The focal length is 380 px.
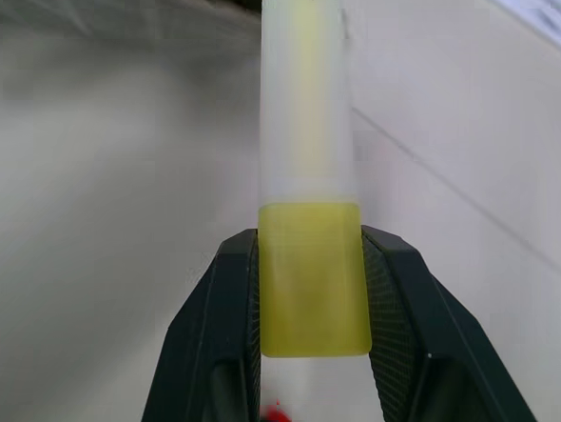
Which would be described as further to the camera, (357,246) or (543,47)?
(543,47)

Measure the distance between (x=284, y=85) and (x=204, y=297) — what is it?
0.06 meters

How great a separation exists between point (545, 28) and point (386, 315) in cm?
48.2

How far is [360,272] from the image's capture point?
0.08 metres

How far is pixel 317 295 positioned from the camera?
0.267 ft

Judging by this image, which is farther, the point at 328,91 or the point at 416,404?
the point at 328,91

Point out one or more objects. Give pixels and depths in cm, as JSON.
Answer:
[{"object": "highlighter", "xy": [310, 189], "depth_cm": 9.0}]

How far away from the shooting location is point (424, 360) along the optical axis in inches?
2.33

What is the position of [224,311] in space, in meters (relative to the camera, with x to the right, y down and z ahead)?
(-0.010, 0.017, 0.064)

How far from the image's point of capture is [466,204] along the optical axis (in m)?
0.26

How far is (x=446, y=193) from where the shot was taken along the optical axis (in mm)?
258

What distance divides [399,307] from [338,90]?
6.2cm

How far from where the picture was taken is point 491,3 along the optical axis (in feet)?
1.39

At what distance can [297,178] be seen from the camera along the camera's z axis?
0.301ft

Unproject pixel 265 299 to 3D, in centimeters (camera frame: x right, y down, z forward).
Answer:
(-0.3, 1.9, 8.2)

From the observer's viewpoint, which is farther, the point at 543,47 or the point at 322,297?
the point at 543,47

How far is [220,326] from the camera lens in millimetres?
62
